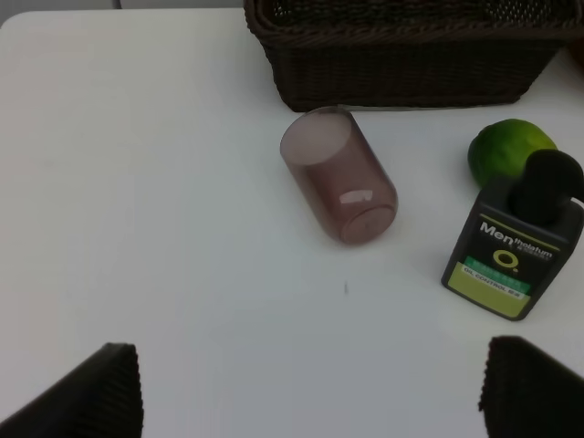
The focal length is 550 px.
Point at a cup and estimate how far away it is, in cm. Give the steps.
Location: (340, 188)
Edge pixels: (304, 115), (377, 237)
Size in the image = √((377 − 304)² + (237 − 115)²) = 142 px
Actual size ≈ 11.3 cm
Distance from the camera = focal length × actual size ÷ size in the image = 550 × 11.3 ÷ 142 = 43.8 cm
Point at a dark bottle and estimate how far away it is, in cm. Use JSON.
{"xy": [515, 251], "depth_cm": 34.4}
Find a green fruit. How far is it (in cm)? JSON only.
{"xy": [505, 145], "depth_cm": 44.2}
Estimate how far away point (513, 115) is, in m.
0.534
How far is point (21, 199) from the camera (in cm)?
46.5
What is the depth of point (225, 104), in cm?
53.7
